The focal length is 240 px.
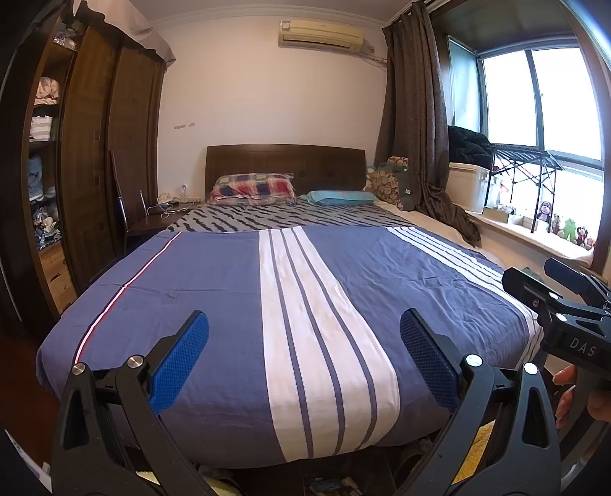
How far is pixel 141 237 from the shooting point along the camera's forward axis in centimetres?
134.0

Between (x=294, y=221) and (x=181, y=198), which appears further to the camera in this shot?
(x=181, y=198)

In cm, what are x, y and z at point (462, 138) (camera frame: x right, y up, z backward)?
(114.1, 78.5, -130.4)

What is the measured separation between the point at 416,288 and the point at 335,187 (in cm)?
170.1

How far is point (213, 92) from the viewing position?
175.0cm

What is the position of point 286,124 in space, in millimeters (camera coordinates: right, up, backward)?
(-186, 1121, -1973)

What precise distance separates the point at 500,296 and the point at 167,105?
2.721 m

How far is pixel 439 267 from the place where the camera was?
0.731 metres

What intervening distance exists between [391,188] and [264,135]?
1.225 metres

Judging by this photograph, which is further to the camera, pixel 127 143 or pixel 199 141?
pixel 199 141

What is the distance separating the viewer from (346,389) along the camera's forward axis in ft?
0.986

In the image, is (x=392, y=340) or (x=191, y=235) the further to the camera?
(x=191, y=235)

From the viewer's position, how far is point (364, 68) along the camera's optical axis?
1850 mm

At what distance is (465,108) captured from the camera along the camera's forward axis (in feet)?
4.909

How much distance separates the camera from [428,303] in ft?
1.628

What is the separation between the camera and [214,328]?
1.358 ft

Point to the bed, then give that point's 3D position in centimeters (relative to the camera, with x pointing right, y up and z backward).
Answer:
(343, 298), at (8.9, -12.3, -54.1)

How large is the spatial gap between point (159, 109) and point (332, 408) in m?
2.581
